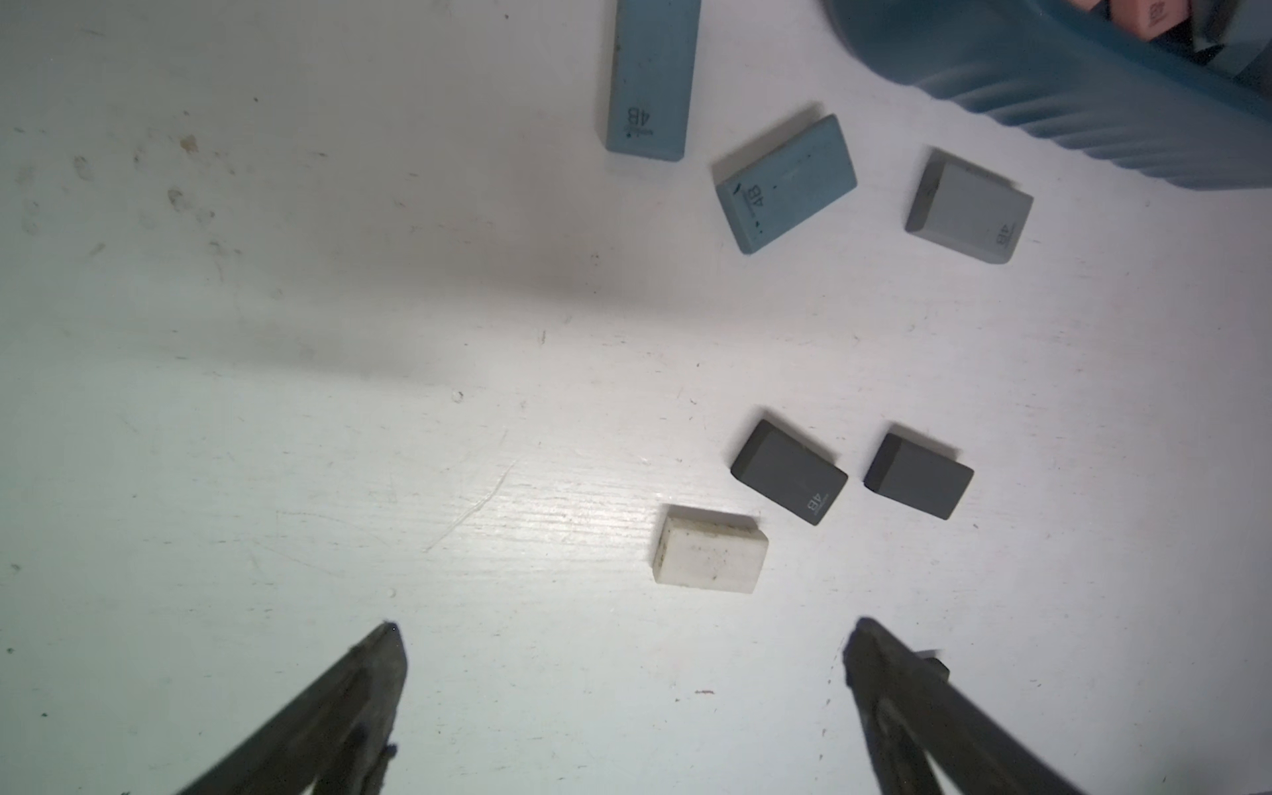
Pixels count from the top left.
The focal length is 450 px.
Quick check: is the dark eraser near 779,468 less than 1 cm wide? Yes or no?
Answer: no
Is the gripper opening of 4 cm too narrow to fit around the white eraser near 709,553? Yes or no?
Answer: no
What 3D move in camera directions (left/right, up/down, forward/back) takes the white eraser near 709,553 to the position of the light blue eraser near 656,28? I need it in centimeters.
Answer: 2 cm to the left; 16 cm up; 5 cm back
Considering only the image's vertical axis, to reach the light blue eraser near 656,28, which way does the dark eraser near 779,468 need to move?
Answer: up
